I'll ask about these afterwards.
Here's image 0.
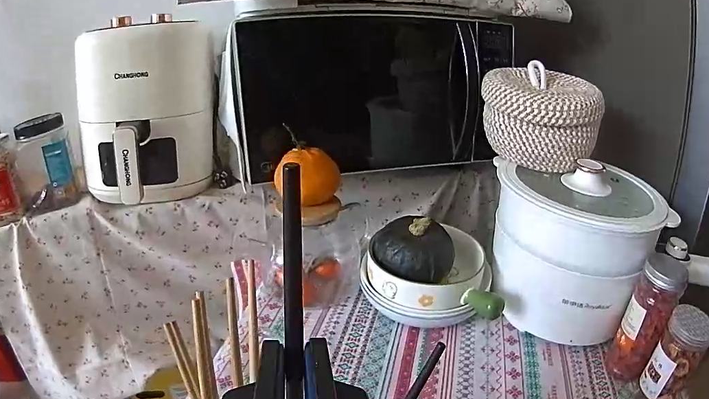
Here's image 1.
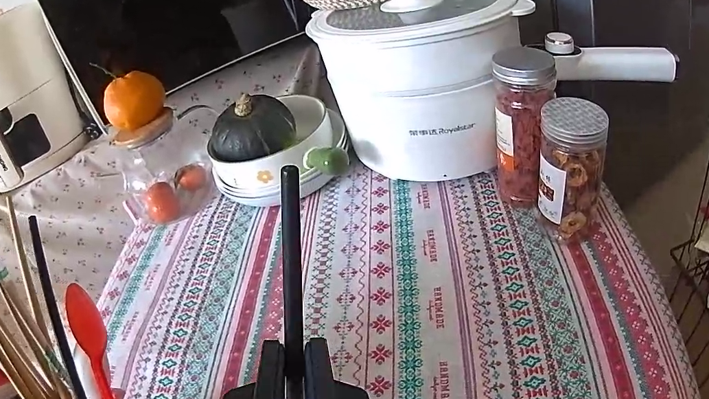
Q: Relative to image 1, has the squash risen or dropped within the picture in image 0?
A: dropped
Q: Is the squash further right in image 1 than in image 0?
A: no
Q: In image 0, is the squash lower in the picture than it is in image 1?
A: yes
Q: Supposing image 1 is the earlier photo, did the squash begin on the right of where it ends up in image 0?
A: no
